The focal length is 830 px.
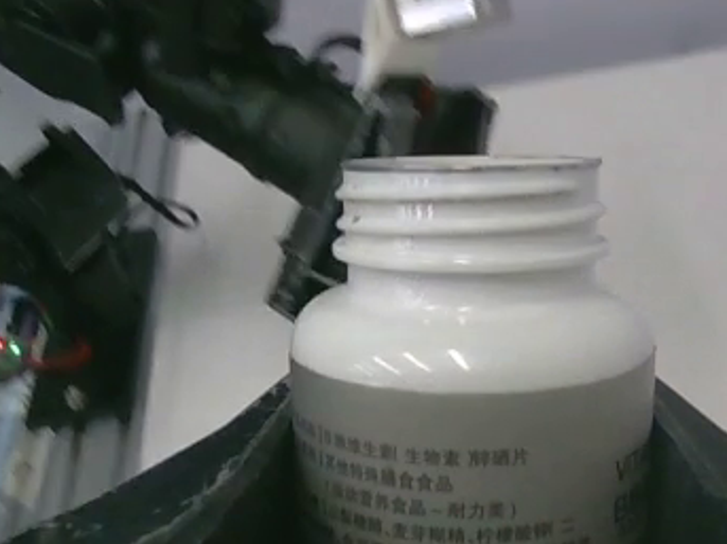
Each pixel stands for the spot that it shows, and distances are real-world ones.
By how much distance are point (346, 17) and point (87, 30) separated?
48.5cm

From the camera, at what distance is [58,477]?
1.786ft

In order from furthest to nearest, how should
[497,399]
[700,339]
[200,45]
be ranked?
[700,339] → [200,45] → [497,399]

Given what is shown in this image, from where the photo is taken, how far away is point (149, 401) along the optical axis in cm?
57.8

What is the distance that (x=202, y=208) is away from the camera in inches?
29.12

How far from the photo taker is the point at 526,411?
95 millimetres

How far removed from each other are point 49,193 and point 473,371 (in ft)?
1.62

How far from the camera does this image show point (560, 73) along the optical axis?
898 mm

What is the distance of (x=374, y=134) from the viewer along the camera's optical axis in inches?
12.94

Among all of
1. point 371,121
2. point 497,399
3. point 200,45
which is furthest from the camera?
point 200,45

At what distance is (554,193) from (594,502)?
0.128ft

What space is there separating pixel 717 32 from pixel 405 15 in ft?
2.21

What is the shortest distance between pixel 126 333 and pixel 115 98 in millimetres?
257

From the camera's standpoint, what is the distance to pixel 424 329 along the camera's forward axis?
0.325 feet

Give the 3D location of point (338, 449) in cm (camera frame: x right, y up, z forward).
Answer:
(-0.3, -2.2, 10.4)

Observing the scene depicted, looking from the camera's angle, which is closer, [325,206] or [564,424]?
[564,424]

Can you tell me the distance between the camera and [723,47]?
0.89m

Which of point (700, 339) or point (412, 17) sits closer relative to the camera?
point (412, 17)

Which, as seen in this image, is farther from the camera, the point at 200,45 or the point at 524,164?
the point at 200,45

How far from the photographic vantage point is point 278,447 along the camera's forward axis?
10.9cm

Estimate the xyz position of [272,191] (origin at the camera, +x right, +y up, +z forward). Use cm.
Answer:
(-7.7, 7.0, 74.2)

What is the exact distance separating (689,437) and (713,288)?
20.00 inches

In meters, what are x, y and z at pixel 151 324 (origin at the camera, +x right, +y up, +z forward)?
(-0.154, -0.039, 0.636)
